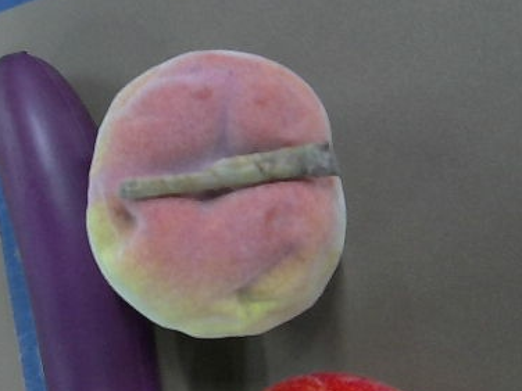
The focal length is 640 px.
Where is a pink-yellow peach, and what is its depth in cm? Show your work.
Pixel: (229, 262)
Edges: (216, 50), (216, 336)
Apparent size = 336 − 50 = 286 px
Real size ≈ 7.9 cm
Distance from the camera = focal length × real size ÷ apparent size = 640 × 7.9 ÷ 286 = 17.7 cm
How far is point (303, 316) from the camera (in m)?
0.223
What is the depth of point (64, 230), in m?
0.210
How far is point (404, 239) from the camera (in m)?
0.210
